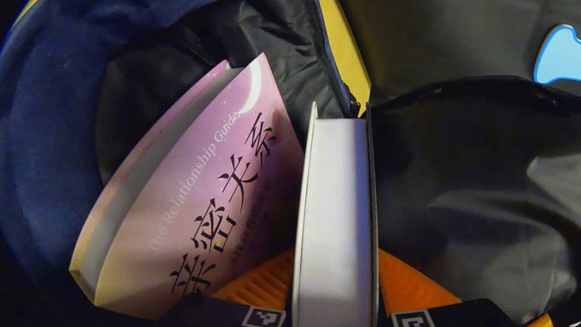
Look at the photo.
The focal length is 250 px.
**Question:** At what distance from the camera does the white book at (334, 247) appear? Round it. Don't use digits.
**Answer:** Ten centimetres.

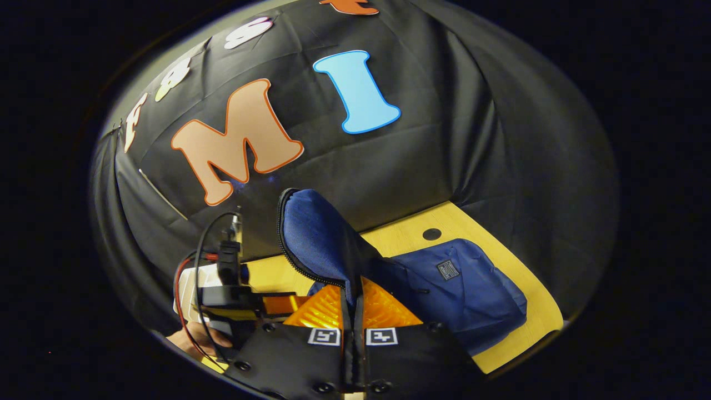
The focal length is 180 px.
**Question:** At what distance from the camera does the schoolbag at (461, 294) appear? Round it. Don't use digits.
**Answer:** Twenty-two centimetres.

